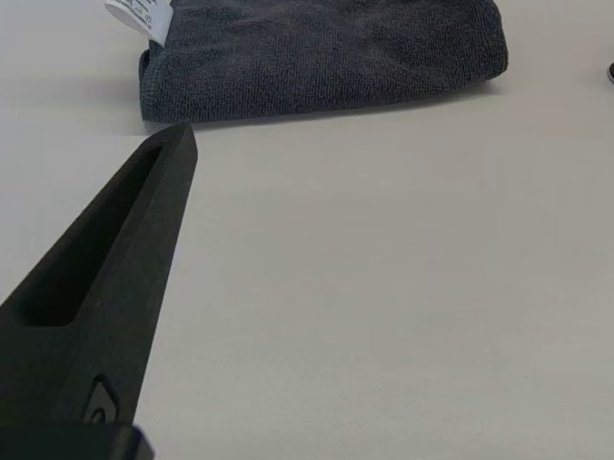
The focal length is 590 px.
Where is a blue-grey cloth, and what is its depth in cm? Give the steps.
Position in the image: (388, 38)
Opposite edges: (139, 67), (497, 12)
Apparent size = sqrt((497 - 139)^2 + (67 - 12)^2) = 362 px
Actual size ≈ 18.0 cm
Depth = focal length * actual size / apparent size = 590 * 18.0 / 362 = 29.3 cm
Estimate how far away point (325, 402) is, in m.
0.18
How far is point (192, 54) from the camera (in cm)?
28.0
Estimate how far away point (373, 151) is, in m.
0.27
